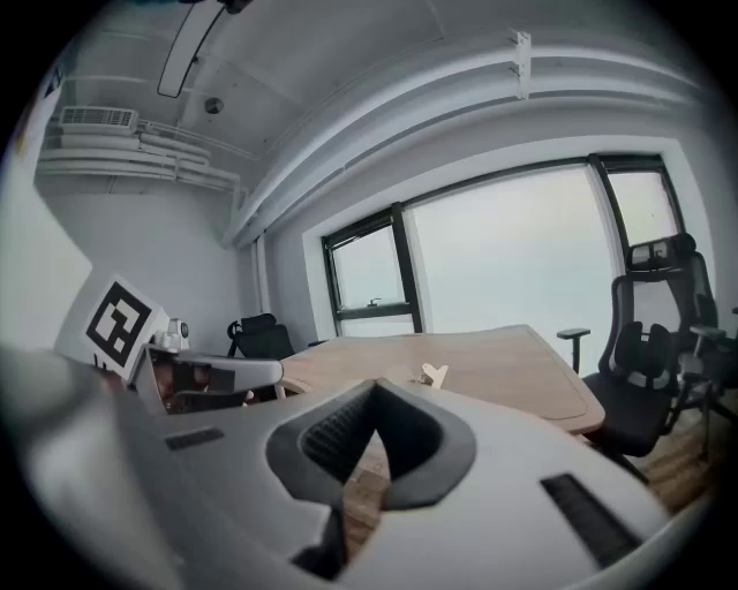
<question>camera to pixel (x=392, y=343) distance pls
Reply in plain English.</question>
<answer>The depth is 1.02 m.</answer>
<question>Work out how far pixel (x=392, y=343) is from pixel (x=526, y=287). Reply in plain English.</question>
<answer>Somewhere around 1.04 m.</answer>
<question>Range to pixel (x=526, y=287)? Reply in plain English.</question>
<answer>It's about 1.01 m away.</answer>
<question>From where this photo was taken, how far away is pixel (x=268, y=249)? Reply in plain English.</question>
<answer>2.09 m.</answer>
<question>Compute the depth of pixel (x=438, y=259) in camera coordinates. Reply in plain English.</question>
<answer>It's 1.36 m away.</answer>
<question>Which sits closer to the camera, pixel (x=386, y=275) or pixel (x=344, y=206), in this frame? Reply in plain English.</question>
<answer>pixel (x=344, y=206)</answer>
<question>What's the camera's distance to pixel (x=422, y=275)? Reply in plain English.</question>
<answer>Roughly 1.44 m from the viewpoint.</answer>
